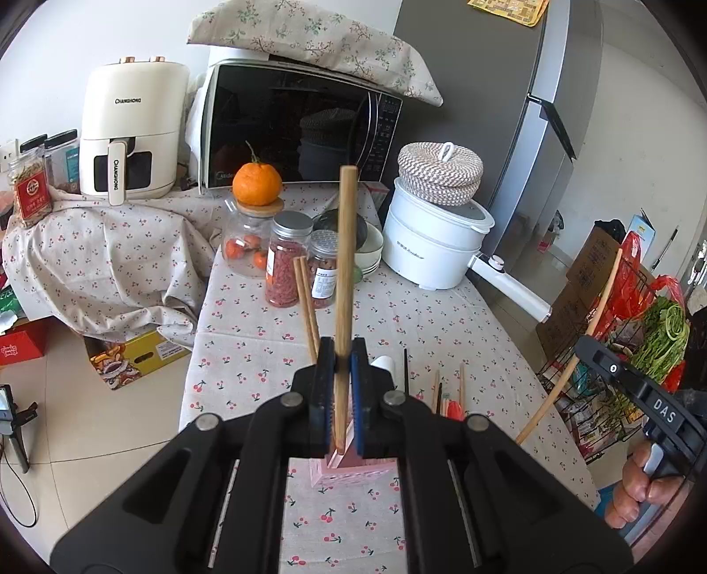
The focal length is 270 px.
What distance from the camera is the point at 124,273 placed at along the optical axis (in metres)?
0.42

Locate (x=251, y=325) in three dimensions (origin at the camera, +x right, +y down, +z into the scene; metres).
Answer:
(-0.135, 0.071, 0.387)

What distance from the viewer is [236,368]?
324 millimetres

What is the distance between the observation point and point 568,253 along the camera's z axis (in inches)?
80.87

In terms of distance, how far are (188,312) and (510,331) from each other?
1.21 meters

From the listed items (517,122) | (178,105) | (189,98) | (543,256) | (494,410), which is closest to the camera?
(494,410)

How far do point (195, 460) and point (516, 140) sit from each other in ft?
2.52

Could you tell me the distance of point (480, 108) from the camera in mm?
557

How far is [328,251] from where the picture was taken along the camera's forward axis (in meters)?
0.39

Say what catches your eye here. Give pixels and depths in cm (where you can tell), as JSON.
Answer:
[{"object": "pink basket", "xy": [349, 468], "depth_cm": 17.5}, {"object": "red spoon", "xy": [453, 409], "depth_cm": 32.9}, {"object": "long handle", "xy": [519, 293], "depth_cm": 46.0}, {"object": "wooden chopstick", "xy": [343, 273]}, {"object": "wire rack", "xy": [621, 349]}, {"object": "white spoon", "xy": [383, 363]}]

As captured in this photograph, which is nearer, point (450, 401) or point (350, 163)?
point (450, 401)

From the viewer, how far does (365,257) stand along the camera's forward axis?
48.0cm

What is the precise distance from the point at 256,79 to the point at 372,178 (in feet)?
1.31

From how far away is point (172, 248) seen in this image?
0.47 m

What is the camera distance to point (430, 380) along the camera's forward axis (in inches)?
14.95

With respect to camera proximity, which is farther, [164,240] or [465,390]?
[164,240]

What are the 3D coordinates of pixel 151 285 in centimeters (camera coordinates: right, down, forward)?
(-41.2, 1.6, 48.6)

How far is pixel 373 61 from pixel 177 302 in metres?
0.69
